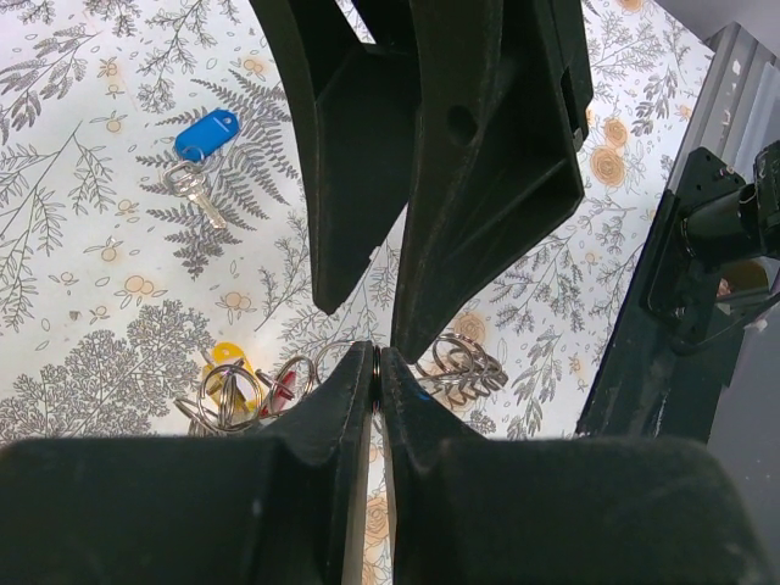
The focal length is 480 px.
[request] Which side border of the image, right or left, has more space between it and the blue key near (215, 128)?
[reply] right
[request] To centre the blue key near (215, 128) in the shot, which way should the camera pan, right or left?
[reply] left
